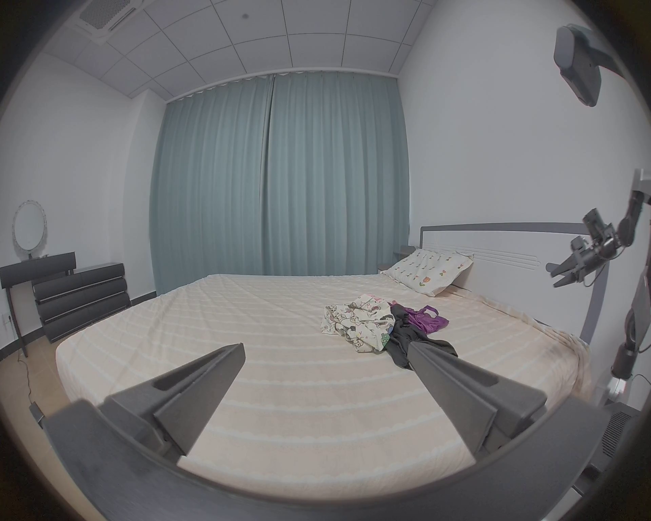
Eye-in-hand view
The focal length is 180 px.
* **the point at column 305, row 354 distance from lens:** 0.50 m
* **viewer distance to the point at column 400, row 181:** 1.79 m
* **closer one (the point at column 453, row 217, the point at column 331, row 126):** The point at column 453, row 217
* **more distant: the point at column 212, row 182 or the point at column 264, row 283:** The point at column 212, row 182
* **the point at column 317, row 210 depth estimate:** 1.80 m
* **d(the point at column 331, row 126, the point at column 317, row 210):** 1.00 m
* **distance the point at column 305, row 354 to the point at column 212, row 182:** 2.11 m
